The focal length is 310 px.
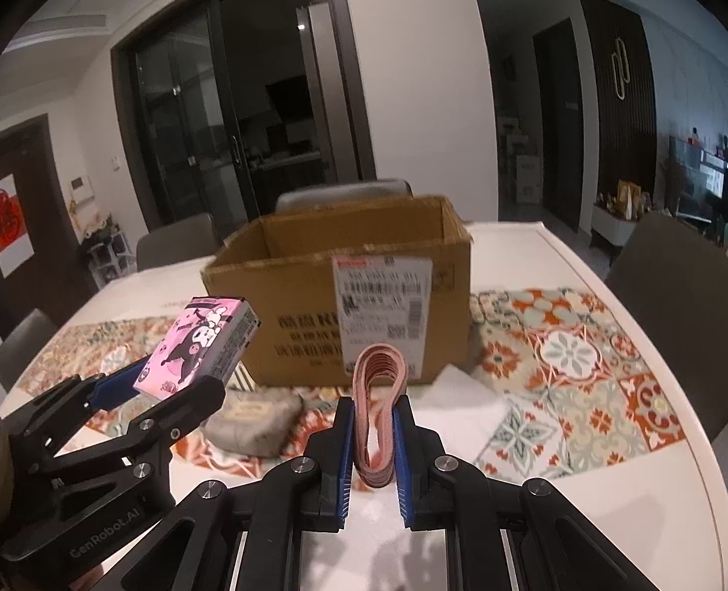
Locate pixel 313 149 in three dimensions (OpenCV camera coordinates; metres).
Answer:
(-0.591, -1.728, 3.312)

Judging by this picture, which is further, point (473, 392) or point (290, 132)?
point (290, 132)

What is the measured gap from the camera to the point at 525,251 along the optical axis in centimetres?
51.3

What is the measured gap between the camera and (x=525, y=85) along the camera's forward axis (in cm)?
257.8

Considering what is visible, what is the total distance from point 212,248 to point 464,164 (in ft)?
3.72

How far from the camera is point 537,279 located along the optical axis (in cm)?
42.6

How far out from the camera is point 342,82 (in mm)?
1247

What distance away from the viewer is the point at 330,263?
0.743 ft

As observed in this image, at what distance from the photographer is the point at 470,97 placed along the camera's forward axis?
3.678ft

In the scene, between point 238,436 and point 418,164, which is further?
point 418,164

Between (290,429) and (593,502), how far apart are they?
281 mm

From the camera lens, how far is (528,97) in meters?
2.62

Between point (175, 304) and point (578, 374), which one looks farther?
point (175, 304)

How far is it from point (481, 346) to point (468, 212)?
1.26m

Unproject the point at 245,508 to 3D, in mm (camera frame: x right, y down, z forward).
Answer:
(-30, 53, 59)

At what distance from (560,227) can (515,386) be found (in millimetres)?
2889

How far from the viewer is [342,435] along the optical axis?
0.292 ft

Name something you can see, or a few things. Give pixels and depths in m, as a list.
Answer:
- patterned tile runner (581,375): 0.257 m
- box (337,280): 0.234 m
- white tissue sheet (472,410): 0.250 m
- grey soft pouch (255,422): 0.250 m
